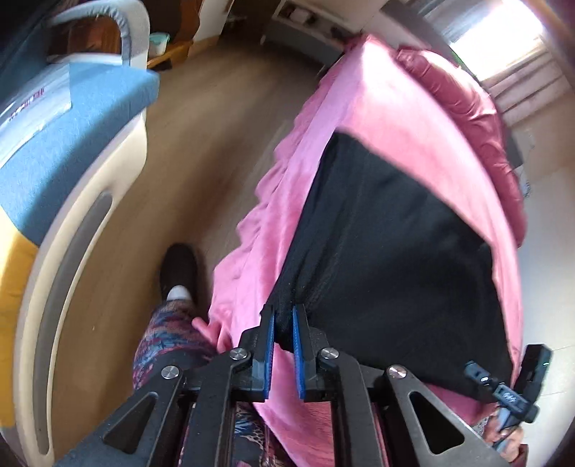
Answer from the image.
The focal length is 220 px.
viewer distance to the spot at pixel (314, 357) ... 0.073 m
the spot at pixel (296, 326) depth ... 0.095 m
direct distance the spot at pixel (361, 132)–the spot at pixel (314, 357) ... 0.264 m
the spot at pixel (253, 371) distance from lens ... 0.067 m
range to the spot at pixel (348, 261) ... 0.137 m
the spot at pixel (373, 323) vs the spot at pixel (175, 126) farther ... the spot at pixel (175, 126)
true distance the spot at pixel (253, 371) to the spot at pixel (175, 126) ... 0.779 m
